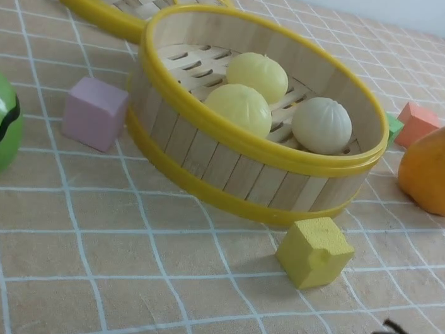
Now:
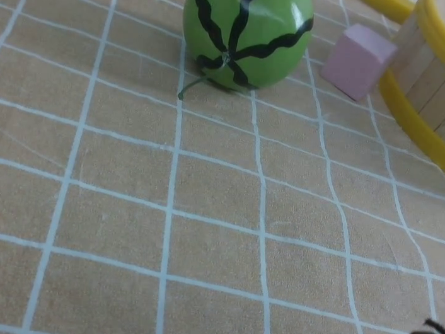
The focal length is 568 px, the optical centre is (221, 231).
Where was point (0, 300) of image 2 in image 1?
out of view
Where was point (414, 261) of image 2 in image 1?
[172, 313]
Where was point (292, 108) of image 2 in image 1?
[34, 183]
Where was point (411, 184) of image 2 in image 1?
[168, 227]
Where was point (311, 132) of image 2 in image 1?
[57, 205]
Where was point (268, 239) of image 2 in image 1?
out of view
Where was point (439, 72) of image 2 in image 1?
[169, 113]
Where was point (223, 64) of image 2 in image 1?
out of view
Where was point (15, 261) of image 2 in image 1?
out of view
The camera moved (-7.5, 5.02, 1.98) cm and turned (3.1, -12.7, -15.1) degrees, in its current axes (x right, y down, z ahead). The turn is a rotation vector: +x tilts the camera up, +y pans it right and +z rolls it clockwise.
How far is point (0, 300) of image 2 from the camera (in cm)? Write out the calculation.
In image 1: out of view, so can't triangulate
Depth ≈ 20.4 cm
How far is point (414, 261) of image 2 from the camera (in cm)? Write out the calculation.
In image 1: (172, 313)
Lens distortion: small
Corrected for the turn = (172, 313) rotated by (-3.1, 12.7, 15.1) degrees = (273, 345)
Parallax in x = 273 − 414 = -141 px
Pixels from centre = 273 − 221 = 52 px
Depth = (focal length × move right − pixels from centre × move ahead) / parallax = (568 × (-7.5) − 52 × 1.98) / (-141) = (-4260 − 102.96) / (-141) = -4362.96 / (-141) = 30.9 cm
